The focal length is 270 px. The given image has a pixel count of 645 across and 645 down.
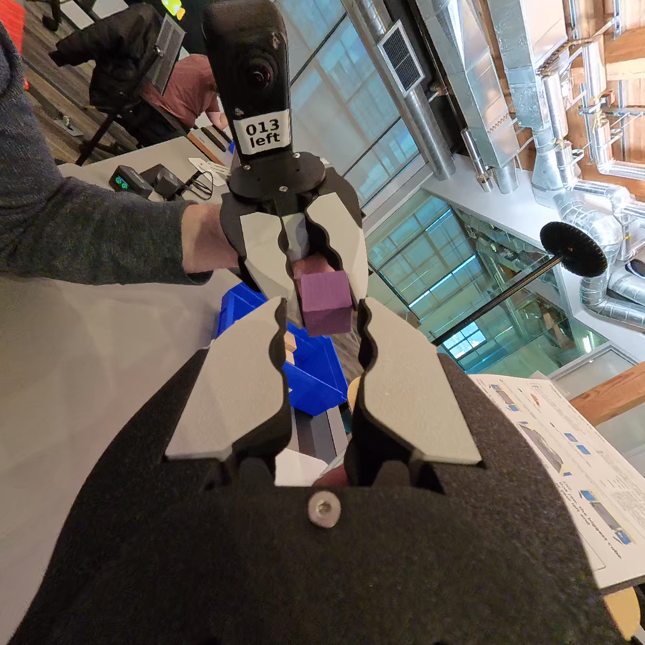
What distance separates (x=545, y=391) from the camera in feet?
1.742

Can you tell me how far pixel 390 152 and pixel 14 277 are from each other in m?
5.725

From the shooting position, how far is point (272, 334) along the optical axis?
0.324 feet

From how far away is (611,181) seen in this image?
2.642 metres

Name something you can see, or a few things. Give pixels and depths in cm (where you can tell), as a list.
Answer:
- printed instruction sheet (558,454): 39.4 cm
- blue bin (314,377)

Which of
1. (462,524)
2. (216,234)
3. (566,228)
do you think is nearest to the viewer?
(462,524)

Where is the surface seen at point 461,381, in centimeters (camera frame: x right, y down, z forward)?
(4.2, 1.8, 8.2)

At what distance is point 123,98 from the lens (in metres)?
1.590

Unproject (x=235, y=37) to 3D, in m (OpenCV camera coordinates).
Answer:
(-0.044, -0.146, 0.139)

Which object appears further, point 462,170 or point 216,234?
point 462,170

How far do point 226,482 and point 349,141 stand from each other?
562.6 centimetres

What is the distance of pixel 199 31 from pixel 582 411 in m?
4.941

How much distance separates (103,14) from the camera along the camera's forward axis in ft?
9.131

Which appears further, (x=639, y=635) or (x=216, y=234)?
(x=639, y=635)

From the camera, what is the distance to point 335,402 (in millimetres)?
585

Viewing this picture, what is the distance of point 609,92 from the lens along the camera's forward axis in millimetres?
2133

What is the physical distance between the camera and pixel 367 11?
324.1 centimetres

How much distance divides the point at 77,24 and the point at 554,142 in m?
5.127
